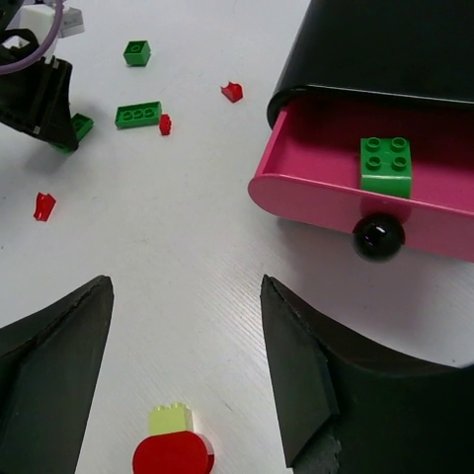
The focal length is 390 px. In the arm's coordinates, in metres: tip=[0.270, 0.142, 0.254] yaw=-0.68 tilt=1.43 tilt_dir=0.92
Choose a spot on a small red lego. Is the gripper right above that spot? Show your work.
Small red lego: at (45, 201)
Going straight down, the gripper lands at: (245, 394)
Error right in the picture ~ -0.245 m
Error up in the picture ~ 0.236 m
Picture right, in the arm's axes = (cos(yaw), sin(yaw)) = (cos(-0.68), sin(-0.68)) = (0.778, -0.629)
Picture up, in the arm's axes = (-sin(yaw), cos(yaw)) = (0.629, 0.778)
Move = error right * picture right + error up * picture up = -0.245 * (0.778, -0.629) + 0.236 * (0.629, 0.778) = (-0.042, 0.338) m
Target = tip + move = (0.270, 0.142) + (-0.042, 0.338) = (0.228, 0.480) m
Length of the move = sqrt((-0.042)**2 + 0.338**2) = 0.341 m
Lined up (within 0.02 m)? 0.341 >= 0.02, so no
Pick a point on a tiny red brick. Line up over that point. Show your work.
Tiny red brick: at (166, 122)
Going straight down, the gripper lands at: (245, 394)
Error right in the picture ~ -0.088 m
Error up in the picture ~ 0.342 m
Picture right, in the arm's axes = (cos(yaw), sin(yaw)) = (cos(-0.68), sin(-0.68)) = (0.778, -0.629)
Picture up, in the arm's axes = (-sin(yaw), cos(yaw)) = (0.629, 0.778)
Move = error right * picture right + error up * picture up = -0.088 * (0.778, -0.629) + 0.342 * (0.629, 0.778) = (0.147, 0.321) m
Target = tip + move = (0.270, 0.142) + (0.147, 0.321) = (0.417, 0.463) m
Length of the move = sqrt(0.147**2 + 0.321**2) = 0.353 m
Lined up before moving (within 0.02 m)? 0.353 >= 0.02, so no
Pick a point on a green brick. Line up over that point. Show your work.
Green brick: at (385, 157)
Going straight down, the gripper lands at: (245, 394)
Error right in the picture ~ 0.117 m
Error up in the picture ~ 0.124 m
Picture right, in the arm's axes = (cos(yaw), sin(yaw)) = (cos(-0.68), sin(-0.68)) = (0.778, -0.629)
Picture up, in the arm's axes = (-sin(yaw), cos(yaw)) = (0.629, 0.778)
Move = error right * picture right + error up * picture up = 0.117 * (0.778, -0.629) + 0.124 * (0.629, 0.778) = (0.169, 0.023) m
Target = tip + move = (0.270, 0.142) + (0.169, 0.023) = (0.439, 0.165) m
Length of the move = sqrt(0.169**2 + 0.023**2) = 0.171 m
Lined up before moving (within 0.02 m)? 0.171 >= 0.02, so no
